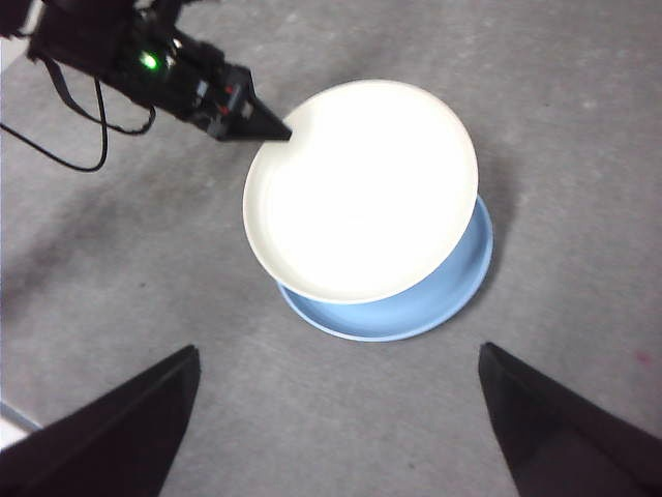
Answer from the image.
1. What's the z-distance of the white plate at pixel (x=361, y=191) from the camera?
40.2 cm.
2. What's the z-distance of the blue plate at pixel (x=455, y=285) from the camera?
40.4 cm.
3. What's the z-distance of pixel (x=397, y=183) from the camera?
39.1 cm.
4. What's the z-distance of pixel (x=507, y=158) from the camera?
47.1 cm.
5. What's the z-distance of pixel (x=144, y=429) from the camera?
9.4 cm.
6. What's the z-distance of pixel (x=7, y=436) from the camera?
41.9 cm.
